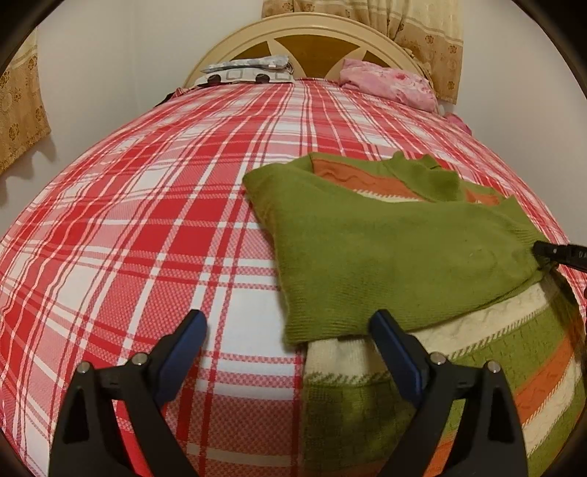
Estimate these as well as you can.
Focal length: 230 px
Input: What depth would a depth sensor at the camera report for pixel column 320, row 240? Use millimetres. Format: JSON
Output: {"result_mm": 131}
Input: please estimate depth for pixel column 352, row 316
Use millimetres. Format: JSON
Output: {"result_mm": 110}
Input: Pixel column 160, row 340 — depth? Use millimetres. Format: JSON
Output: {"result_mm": 80}
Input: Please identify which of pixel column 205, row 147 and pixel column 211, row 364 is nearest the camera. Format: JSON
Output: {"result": "pixel column 211, row 364"}
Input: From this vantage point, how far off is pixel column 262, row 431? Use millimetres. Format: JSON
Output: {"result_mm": 83}
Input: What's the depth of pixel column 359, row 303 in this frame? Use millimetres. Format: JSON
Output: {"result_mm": 113}
